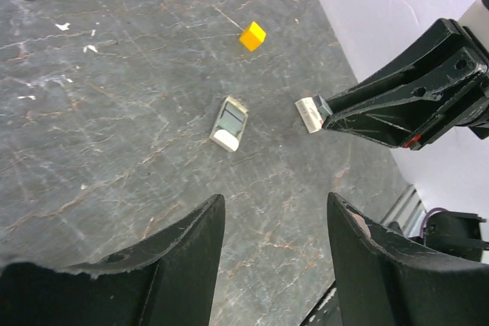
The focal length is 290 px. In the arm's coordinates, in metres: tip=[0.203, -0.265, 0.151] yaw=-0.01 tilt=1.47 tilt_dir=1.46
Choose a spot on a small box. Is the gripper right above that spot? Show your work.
Small box: at (253, 35)
Going straight down, the gripper lands at: (154, 253)
Offset right in the picture ≈ 0.060 m
Offset up in the picture ≈ 0.305 m
Picture right, in the arm's axes = (cos(yaw), sin(yaw)) = (cos(-0.01), sin(-0.01)) = (1.000, -0.010)
Picture up, in the arm's axes = (-sin(yaw), cos(yaw)) = (0.010, 1.000)
Move = offset right × picture right + offset up × picture up = 0.060 × (1.000, -0.010) + 0.305 × (0.010, 1.000) = (0.063, 0.304) m
Goal = tip + move = (0.203, -0.265) + (0.063, 0.304) = (0.266, 0.039) m
Distance to move = √(0.063² + 0.304²) = 0.310 m
Lined up (within 0.02 m)? 0.310 ≥ 0.02, so no
